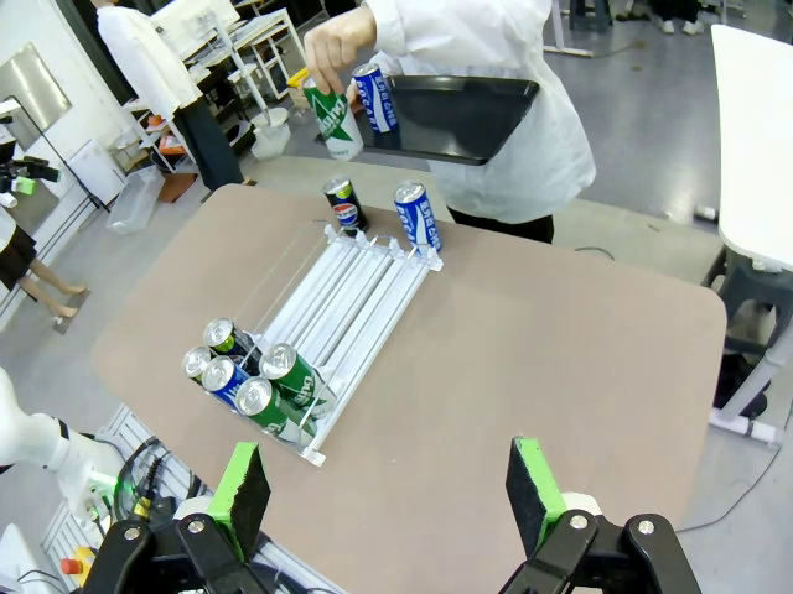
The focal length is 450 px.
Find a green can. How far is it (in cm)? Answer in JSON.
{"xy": [281, 365], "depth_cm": 53.7}
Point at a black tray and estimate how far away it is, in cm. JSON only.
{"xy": [455, 118], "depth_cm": 78.1}
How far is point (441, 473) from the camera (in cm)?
54.9
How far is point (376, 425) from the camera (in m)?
0.614
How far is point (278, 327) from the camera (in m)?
0.761
